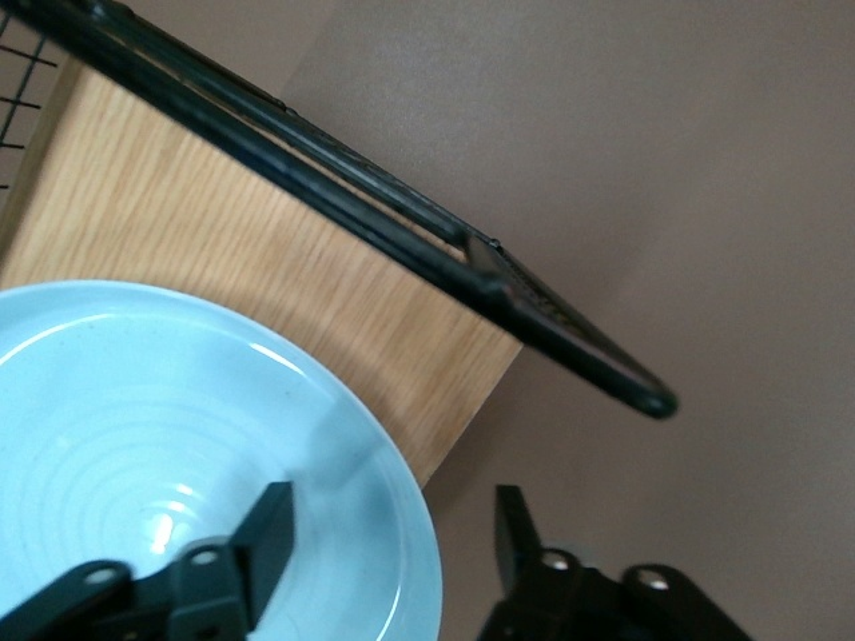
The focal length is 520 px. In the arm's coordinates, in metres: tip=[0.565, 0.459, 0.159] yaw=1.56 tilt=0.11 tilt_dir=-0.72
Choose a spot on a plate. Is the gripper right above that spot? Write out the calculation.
Plate: at (155, 407)
Spot straight below the gripper: (396, 510)
Offset right in the picture ~ -0.072 m
Offset up in the picture ~ 0.035 m
Picture right, in the arm's axes = (cos(yaw), sin(yaw)) = (cos(1.56), sin(1.56)) = (0.011, 1.000)
Picture up, in the arm's axes = (-sin(yaw), cos(yaw)) = (-1.000, 0.011)
Move = offset right * picture right + offset up * picture up = -0.072 * (0.011, 1.000) + 0.035 * (-1.000, 0.011) = (-0.036, -0.072) m
Target = tip + move = (0.565, 0.459) + (-0.036, -0.072) = (0.529, 0.387) m
Length of the move = sqrt((-0.036)**2 + (-0.072)**2) = 0.080 m
Lined up (within 0.02 m)? 0.080 >= 0.02, so no
